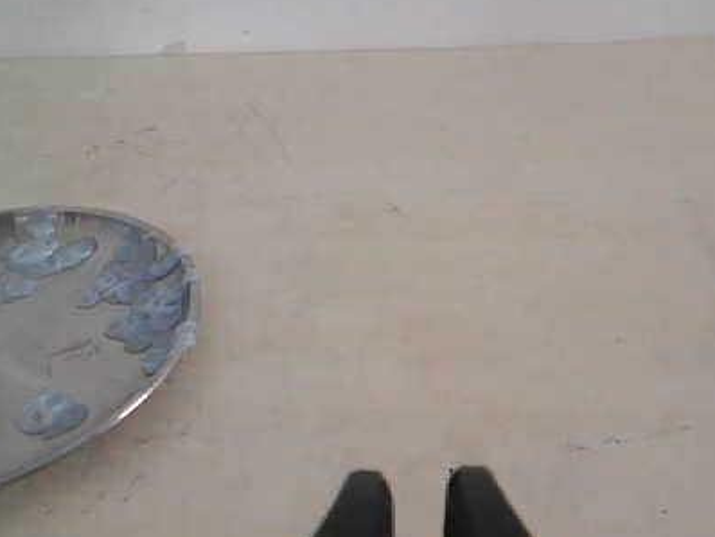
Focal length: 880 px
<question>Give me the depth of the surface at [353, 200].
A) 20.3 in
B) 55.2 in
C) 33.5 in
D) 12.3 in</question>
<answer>A</answer>
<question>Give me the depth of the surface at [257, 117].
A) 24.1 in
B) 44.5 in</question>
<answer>A</answer>
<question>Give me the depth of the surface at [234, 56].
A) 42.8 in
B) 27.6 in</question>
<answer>B</answer>
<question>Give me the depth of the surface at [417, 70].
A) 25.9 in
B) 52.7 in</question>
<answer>A</answer>
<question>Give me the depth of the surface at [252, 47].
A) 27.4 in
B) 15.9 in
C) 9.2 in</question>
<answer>A</answer>
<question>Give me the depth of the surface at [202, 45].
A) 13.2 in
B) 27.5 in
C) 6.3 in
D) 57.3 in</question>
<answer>B</answer>
